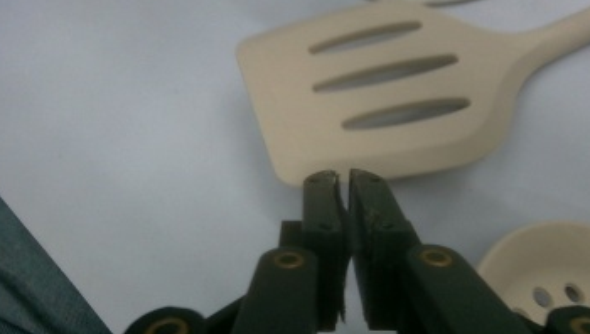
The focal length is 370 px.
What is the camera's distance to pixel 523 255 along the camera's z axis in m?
0.096

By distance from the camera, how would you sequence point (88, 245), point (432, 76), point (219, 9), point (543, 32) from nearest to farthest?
point (432, 76), point (543, 32), point (88, 245), point (219, 9)

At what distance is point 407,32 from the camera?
14.0 centimetres

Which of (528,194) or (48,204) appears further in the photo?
(48,204)

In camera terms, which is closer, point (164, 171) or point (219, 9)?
point (164, 171)

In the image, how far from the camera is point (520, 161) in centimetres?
14.2

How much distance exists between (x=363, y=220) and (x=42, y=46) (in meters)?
0.228

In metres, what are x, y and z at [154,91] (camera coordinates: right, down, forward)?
(-0.073, -0.039, 0.193)

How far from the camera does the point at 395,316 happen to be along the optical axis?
2.93 inches

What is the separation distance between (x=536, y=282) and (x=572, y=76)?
0.097m

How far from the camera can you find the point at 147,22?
20.7 centimetres

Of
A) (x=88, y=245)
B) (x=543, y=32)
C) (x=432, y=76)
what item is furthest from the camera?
(x=88, y=245)

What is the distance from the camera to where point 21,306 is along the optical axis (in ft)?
0.783

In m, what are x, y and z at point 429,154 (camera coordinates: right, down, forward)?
(0.041, -0.004, 0.109)

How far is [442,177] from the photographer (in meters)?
0.147

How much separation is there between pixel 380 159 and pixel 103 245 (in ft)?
0.451

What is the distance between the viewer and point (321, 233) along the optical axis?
0.257 feet

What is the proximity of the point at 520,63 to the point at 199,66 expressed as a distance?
0.146m

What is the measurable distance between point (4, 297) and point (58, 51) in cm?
16.2

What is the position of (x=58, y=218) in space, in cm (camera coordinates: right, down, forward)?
(-11.7, 2.6, 18.3)

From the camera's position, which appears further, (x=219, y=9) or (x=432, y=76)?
(x=219, y=9)

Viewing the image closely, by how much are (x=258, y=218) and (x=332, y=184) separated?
0.228 ft

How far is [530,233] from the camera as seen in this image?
95 mm
